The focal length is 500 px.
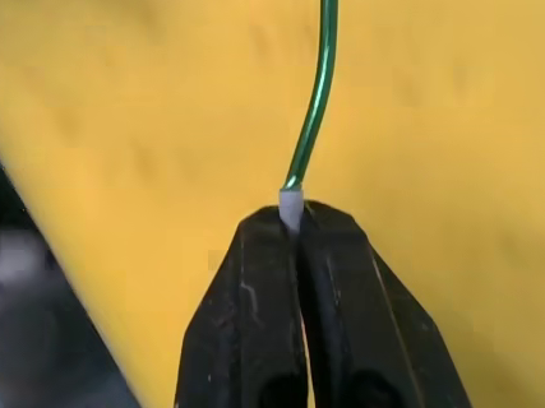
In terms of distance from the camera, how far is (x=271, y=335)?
0.07 metres

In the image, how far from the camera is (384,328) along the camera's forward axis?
0.217ft

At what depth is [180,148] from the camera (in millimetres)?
169

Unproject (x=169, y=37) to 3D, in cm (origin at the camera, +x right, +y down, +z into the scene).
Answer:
(-3.8, -6.0, 17.5)

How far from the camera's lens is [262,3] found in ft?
0.56

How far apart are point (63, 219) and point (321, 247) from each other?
0.13 m

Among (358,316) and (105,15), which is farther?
(105,15)

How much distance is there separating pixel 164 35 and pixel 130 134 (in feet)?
0.13

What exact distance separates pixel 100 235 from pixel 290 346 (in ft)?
0.41

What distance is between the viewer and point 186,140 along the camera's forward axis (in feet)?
0.56

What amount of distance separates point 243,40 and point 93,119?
6.1cm

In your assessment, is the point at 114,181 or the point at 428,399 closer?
the point at 428,399

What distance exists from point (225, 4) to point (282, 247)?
0.12 m

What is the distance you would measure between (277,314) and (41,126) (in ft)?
0.49

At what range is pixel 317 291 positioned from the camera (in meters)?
0.07

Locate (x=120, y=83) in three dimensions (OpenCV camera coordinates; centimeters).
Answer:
(-5.5, -4.3, 17.5)

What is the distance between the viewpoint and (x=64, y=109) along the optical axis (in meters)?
0.18

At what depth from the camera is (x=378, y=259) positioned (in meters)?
0.08

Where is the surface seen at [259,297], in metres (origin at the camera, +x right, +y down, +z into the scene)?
(-0.002, 0.013, 0.069)

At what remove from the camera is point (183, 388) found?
6.2cm
